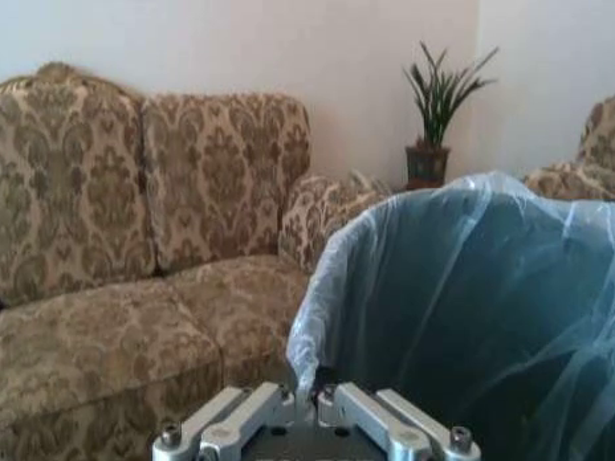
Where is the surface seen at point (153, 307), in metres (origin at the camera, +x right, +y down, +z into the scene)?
(-0.496, 0.185, 1.345)

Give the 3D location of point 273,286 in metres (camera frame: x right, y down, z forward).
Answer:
(-0.122, 0.146, 1.499)

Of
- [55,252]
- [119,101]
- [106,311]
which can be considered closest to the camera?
[106,311]

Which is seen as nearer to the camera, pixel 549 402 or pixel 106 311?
pixel 549 402

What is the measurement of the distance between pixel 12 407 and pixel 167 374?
0.34m

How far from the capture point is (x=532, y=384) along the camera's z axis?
0.949 feet

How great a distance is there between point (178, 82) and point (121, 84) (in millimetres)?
249

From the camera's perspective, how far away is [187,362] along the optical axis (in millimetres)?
1113

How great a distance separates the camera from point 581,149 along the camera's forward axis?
1.76 metres

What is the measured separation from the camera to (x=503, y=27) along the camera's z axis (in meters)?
2.90

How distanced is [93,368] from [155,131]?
810 mm

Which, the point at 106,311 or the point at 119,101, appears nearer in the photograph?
the point at 106,311

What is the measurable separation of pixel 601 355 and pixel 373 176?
7.639 ft

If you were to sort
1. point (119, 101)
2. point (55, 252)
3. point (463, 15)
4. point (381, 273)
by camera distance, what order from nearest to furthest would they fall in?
point (381, 273) < point (55, 252) < point (119, 101) < point (463, 15)

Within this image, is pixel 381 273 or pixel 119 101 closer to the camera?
pixel 381 273

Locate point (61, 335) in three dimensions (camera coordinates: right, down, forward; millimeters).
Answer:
(-695, 222, 1164)

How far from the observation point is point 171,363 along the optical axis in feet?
3.59

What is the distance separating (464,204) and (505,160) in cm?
289.5

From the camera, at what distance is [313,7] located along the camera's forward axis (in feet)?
7.40

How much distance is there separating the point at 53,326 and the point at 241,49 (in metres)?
1.29

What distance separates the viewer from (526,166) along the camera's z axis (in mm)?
2793

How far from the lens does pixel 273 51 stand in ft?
7.10

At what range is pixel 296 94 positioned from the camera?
225.6 centimetres
